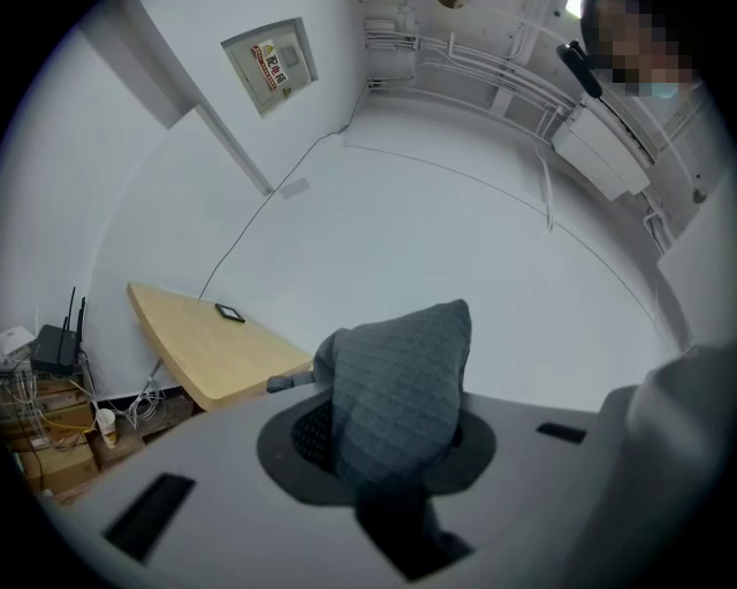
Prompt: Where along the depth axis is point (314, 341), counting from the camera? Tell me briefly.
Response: The distance between the lens and point (314, 341) is 78.5 centimetres.

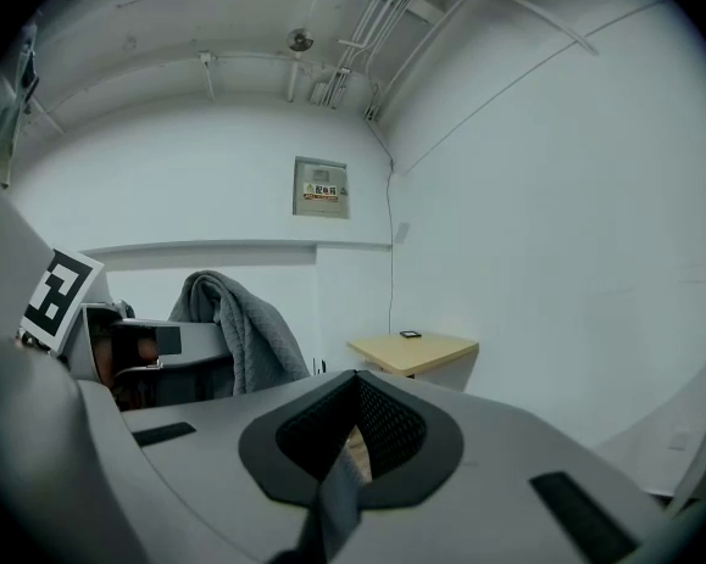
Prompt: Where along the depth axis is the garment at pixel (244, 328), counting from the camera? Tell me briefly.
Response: The distance between the lens and the garment at pixel (244, 328) is 11.9 centimetres.

